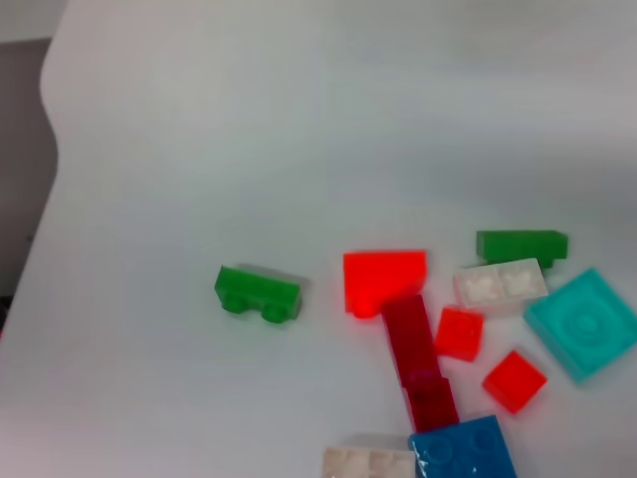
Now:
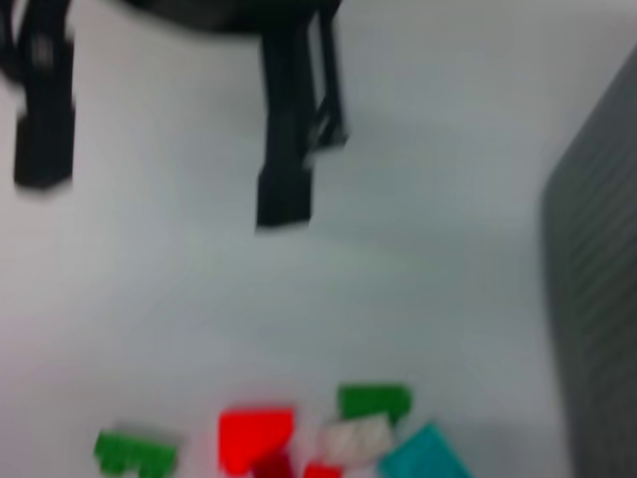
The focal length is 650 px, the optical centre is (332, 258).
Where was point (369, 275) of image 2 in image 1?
[514, 110]
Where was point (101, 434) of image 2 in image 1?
[223, 268]
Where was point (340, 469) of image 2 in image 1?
[481, 316]
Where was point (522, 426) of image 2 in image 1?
out of view
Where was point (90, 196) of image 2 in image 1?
[205, 41]
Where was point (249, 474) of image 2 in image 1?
[379, 317]
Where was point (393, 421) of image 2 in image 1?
[543, 269]
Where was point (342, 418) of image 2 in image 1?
[483, 264]
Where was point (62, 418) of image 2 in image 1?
[185, 258]
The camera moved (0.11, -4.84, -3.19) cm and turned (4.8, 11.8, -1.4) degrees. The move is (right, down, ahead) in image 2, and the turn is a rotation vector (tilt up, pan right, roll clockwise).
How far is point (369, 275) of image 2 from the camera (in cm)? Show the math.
Match in image 1: (514, 110)
Lens distortion: small
Corrected for the turn = (514, 110) rotated by (-4.8, -11.8, 1.4) degrees = (377, 173)
Parallax in y = 173 - 275 = -102 px
Pixels from centre = 173 - 258 = -85 px
Depth = (focal length · move down - pixels from centre · move ahead) / parallax = (650 · (-4.84) - (-85) · (-3.19)) / (-102) = (-3146 - 271.15) / (-102) = -3417.15 / (-102) = 33.5 cm
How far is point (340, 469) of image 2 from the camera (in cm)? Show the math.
Match in image 1: (481, 316)
Lens distortion: small
Corrected for the turn = (481, 316) rotated by (-4.8, -11.8, 1.4) degrees = (343, 371)
Parallax in y = 371 - 469 = -98 px
Pixels from centre = 371 - 258 = 113 px
Depth = (focal length · move down - pixels from centre · move ahead) / parallax = (650 · (-4.84) - 113 · (-3.19)) / (-98) = (-3146 - (-360.47)) / (-98) = -2785.53 / (-98) = 28.4 cm
